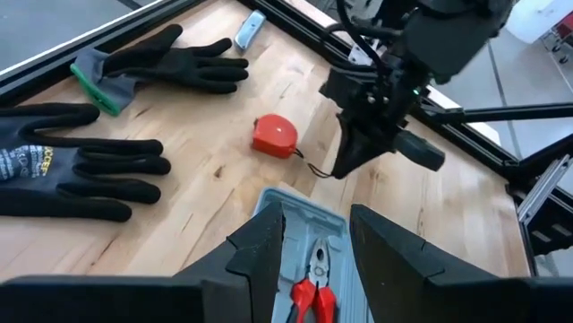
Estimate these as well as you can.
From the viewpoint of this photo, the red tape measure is 15 in away.
